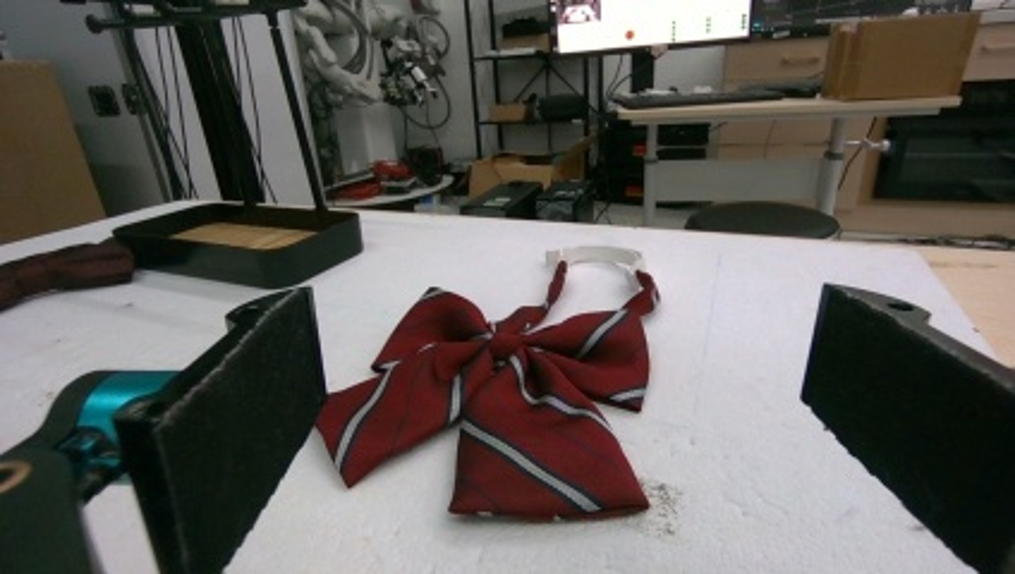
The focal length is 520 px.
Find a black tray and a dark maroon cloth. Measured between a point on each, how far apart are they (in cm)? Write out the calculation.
Black tray: pixel (269, 269), depth ≈ 35.8 cm
Dark maroon cloth: pixel (506, 379), depth ≈ 22.4 cm
Offset across the image ≈ 17.2 cm
Depth offset = 35.8 - 22.4 = 13.4 cm
Straight-line distance = √(offset across the image² + depth offset²) = √(17.2² + 13.4²) = 21.8 cm
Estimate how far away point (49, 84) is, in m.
1.593
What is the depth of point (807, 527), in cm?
15.7
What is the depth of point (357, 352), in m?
0.274
